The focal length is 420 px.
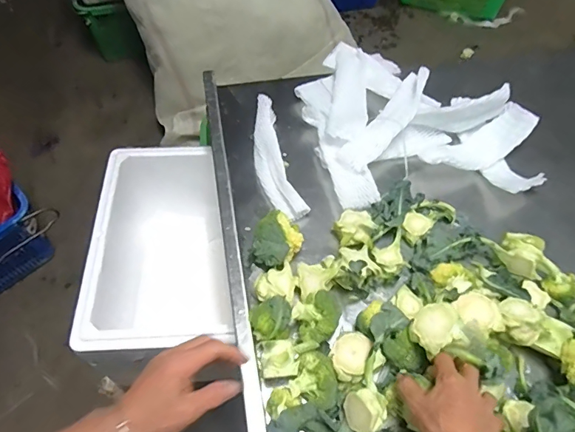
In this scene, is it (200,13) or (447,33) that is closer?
(200,13)

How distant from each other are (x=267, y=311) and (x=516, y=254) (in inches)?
14.18

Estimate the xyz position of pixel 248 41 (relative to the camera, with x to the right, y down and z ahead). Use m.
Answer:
(-0.131, -0.589, 1.420)

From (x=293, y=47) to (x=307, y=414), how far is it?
129.9cm

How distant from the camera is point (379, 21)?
2.134 meters

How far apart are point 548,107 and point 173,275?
864mm

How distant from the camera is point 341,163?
68.9cm

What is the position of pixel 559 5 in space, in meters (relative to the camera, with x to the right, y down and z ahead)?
(1.485, -1.146, 2.297)

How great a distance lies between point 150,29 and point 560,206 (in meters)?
1.357

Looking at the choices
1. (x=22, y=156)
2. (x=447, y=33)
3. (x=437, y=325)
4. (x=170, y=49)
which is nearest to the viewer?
(x=437, y=325)

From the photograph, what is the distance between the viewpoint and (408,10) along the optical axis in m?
2.154

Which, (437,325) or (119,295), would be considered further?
(119,295)

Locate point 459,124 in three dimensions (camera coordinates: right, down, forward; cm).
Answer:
(30.4, -16.2, 74.6)

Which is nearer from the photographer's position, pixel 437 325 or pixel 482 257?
pixel 437 325

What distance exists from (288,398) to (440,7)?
2243 mm

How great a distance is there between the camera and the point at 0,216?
124.7 cm

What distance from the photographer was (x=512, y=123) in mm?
740

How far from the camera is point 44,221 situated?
1279mm

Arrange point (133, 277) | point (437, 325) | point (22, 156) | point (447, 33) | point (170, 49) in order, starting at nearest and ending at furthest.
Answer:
point (437, 325), point (133, 277), point (170, 49), point (22, 156), point (447, 33)

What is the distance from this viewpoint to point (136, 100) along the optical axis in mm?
1806

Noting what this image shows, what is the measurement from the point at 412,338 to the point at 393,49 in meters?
1.878

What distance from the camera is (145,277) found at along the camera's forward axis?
0.987 meters

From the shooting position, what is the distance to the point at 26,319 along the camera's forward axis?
1372 millimetres
